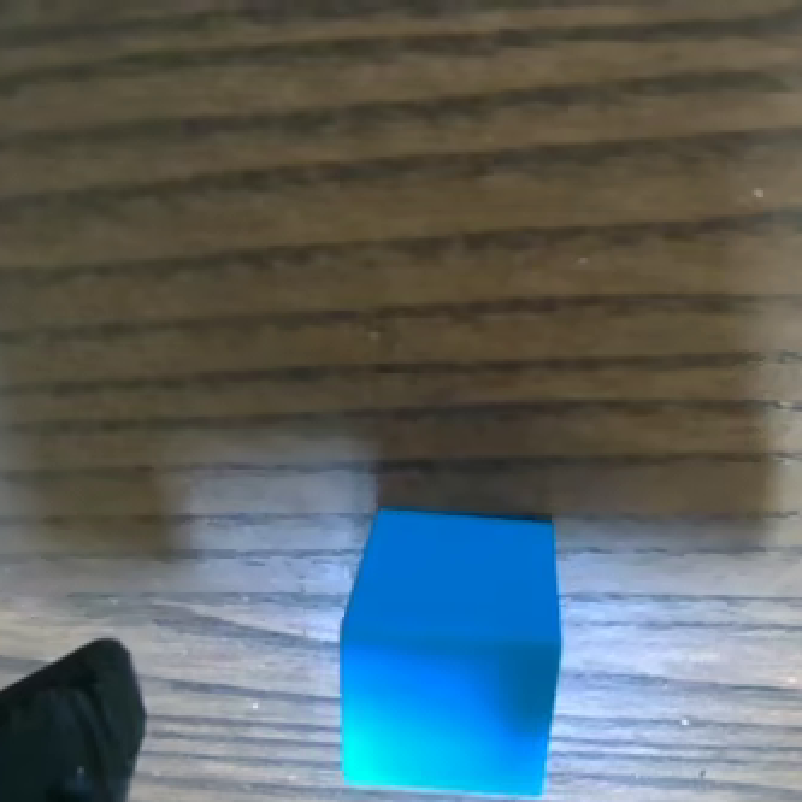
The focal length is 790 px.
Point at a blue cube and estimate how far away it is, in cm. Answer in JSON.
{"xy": [449, 651], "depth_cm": 9.2}
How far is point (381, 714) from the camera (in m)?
0.095
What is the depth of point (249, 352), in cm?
10.6
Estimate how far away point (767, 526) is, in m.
0.116
